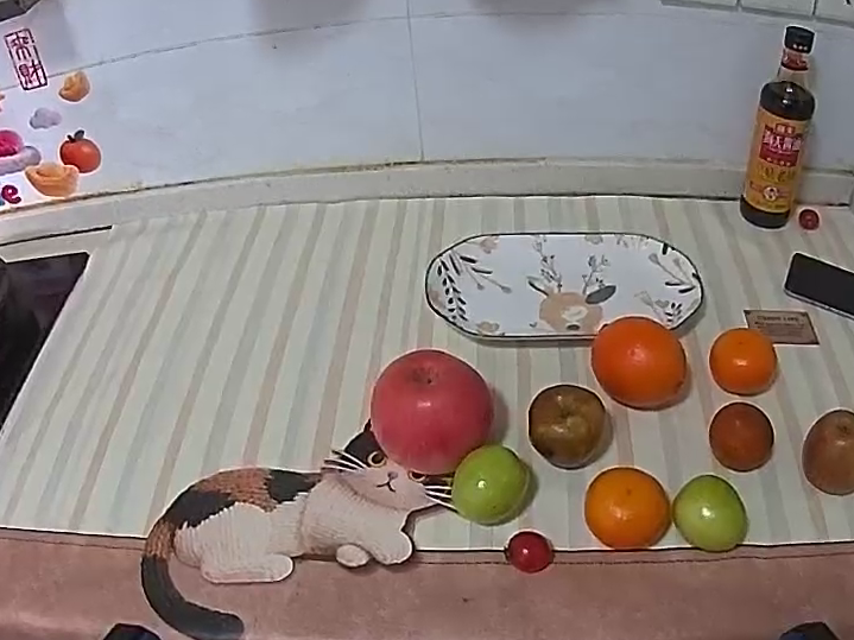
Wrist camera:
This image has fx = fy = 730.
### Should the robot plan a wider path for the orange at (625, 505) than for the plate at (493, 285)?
no

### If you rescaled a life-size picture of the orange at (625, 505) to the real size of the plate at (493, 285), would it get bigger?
yes

